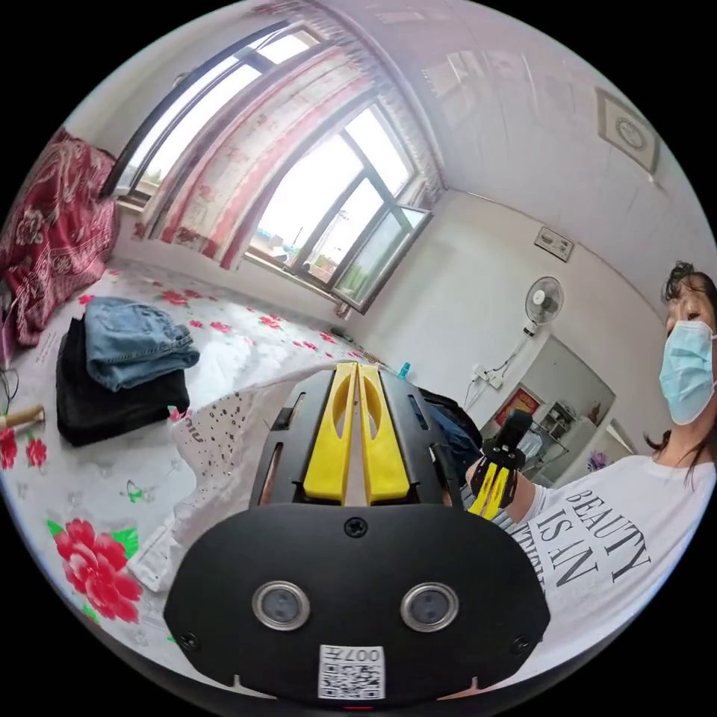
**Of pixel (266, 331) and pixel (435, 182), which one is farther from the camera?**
Pixel (435, 182).

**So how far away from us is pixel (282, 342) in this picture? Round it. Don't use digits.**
Four feet.

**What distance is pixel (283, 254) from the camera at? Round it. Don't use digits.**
Six feet.

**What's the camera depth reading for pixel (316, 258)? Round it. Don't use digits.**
Seven feet.

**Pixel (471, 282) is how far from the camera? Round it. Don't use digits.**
Six feet.

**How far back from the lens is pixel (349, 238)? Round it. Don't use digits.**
Seven feet.

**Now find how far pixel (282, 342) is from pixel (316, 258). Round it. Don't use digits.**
Four feet.

